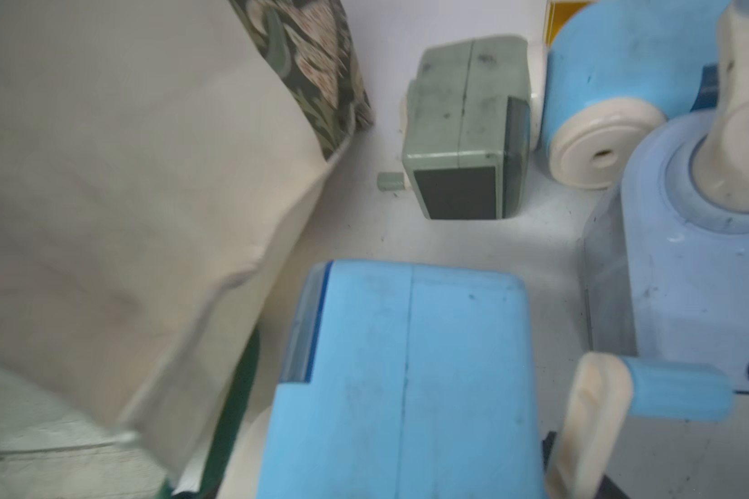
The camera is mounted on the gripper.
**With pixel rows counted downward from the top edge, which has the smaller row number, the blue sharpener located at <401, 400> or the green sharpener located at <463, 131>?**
The green sharpener.

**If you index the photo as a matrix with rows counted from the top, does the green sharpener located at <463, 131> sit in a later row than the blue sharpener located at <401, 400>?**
No.

